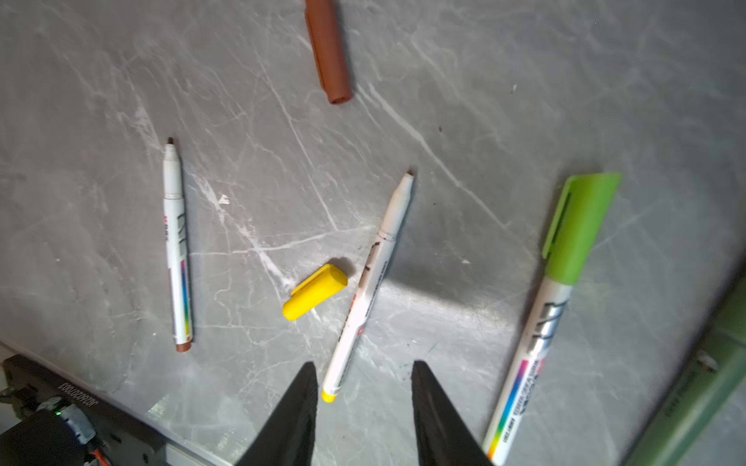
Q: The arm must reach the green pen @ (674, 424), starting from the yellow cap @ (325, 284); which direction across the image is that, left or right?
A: right
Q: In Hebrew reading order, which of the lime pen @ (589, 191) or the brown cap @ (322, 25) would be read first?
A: the lime pen
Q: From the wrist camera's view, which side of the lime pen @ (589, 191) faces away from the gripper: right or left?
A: right
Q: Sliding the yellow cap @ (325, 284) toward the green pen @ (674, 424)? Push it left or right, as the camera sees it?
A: right
